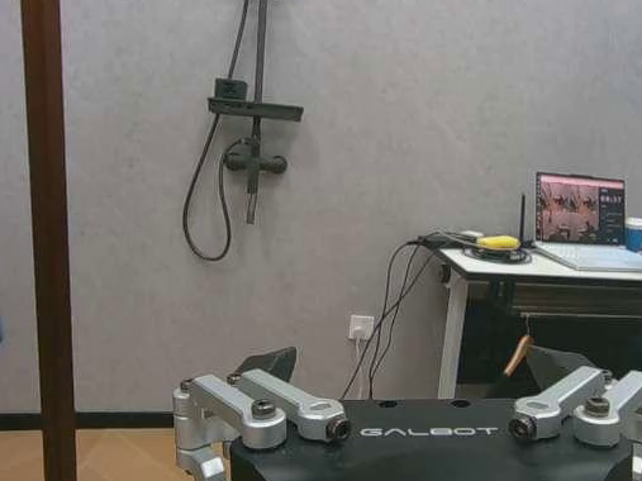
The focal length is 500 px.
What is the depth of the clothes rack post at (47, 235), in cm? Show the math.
True span ≈ 5.3 cm
Edges: (33, 236), (67, 234)
Span in pixels = √((67 − 33)² + (236 − 234)²) = 34 px
Depth = focal length × true span ÷ span in pixels = 500 × 5.3 ÷ 34 = 77.9 cm
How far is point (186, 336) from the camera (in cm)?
169.8
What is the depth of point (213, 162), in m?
1.602
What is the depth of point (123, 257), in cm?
161.3
